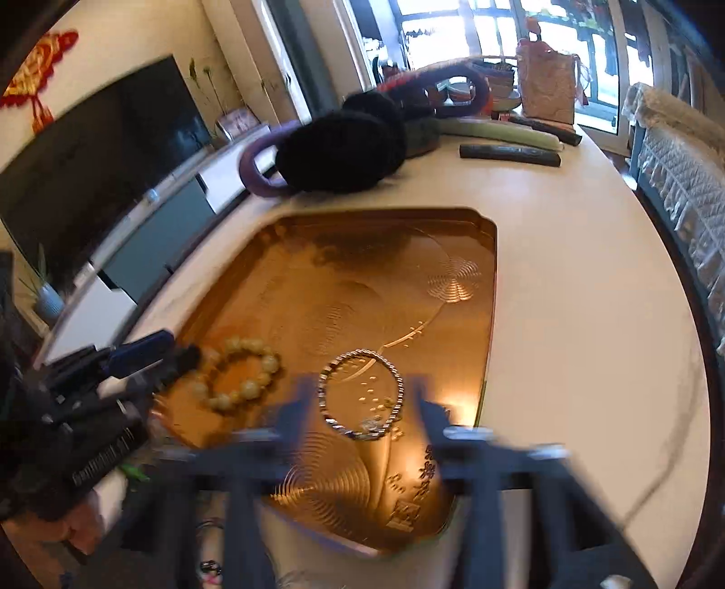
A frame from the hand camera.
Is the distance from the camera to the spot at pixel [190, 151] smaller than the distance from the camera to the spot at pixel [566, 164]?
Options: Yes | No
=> No
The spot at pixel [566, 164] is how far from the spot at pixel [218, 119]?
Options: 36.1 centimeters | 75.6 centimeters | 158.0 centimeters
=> 158.0 centimeters
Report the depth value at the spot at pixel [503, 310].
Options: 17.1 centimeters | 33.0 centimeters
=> 17.1 centimeters
